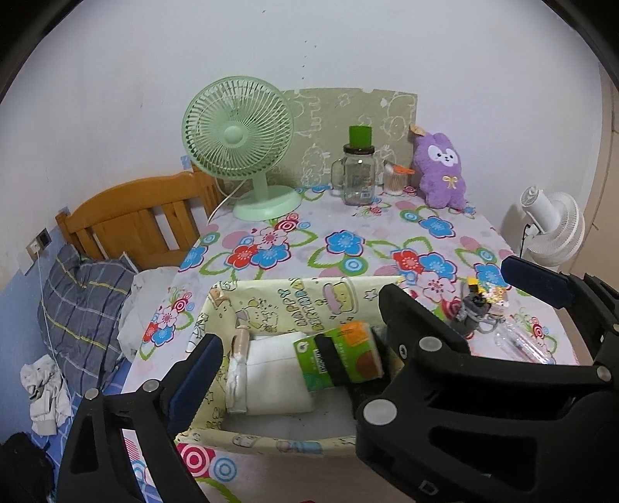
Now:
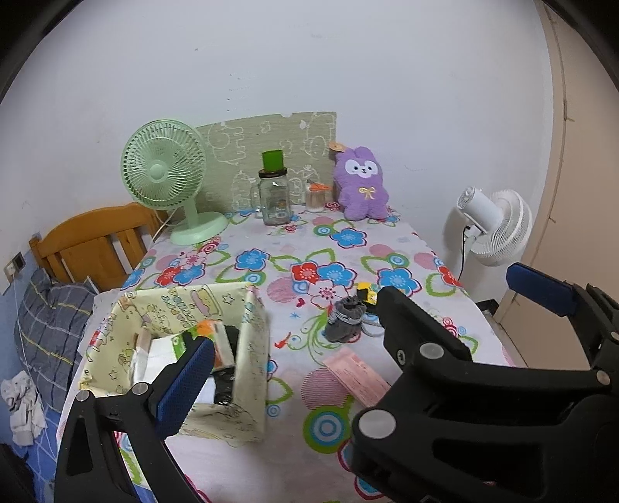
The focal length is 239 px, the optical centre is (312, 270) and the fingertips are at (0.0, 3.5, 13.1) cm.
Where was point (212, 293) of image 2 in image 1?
[353, 288]
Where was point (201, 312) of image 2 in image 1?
[329, 309]
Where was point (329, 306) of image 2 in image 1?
[442, 300]
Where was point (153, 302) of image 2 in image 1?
[261, 296]
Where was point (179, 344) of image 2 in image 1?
[309, 351]
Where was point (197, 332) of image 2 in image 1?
[343, 338]
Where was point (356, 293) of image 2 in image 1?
[471, 289]
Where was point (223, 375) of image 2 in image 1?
[365, 386]
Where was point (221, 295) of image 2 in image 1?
[364, 290]
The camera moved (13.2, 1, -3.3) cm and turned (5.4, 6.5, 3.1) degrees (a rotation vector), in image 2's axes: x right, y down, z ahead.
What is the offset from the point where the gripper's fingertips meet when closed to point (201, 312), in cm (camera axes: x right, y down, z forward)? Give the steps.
In image 1: (329, 309)
Lens distortion: too large to triangulate
Depth ≈ 27.3 cm
Right of the camera ≈ -13.9 cm
Down from the camera ≈ 5.3 cm
Offset = (right, down, depth) - fingertips = (-13.9, 5.3, 27.3) - (0.0, 3.5, 13.1) = (-13.9, 1.8, 14.2) cm
Between the fingers? no
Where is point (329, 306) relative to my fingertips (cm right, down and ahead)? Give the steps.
In image 1: (442, 300)
Lens distortion: too large to triangulate
Depth ≈ 36.4 cm
Right of the camera = (x - centre x) * depth / focal length = (329 - 312) * 36.4 / 239 = 2.6 cm
Down from the camera = (y - centre y) * depth / focal length = (306 - 270) * 36.4 / 239 = 5.5 cm
Offset = (right, down, depth) - fingertips = (2.6, 5.5, 36.4) - (0.0, 3.5, 13.1) = (2.6, 2.0, 23.3) cm
Between the fingers? no
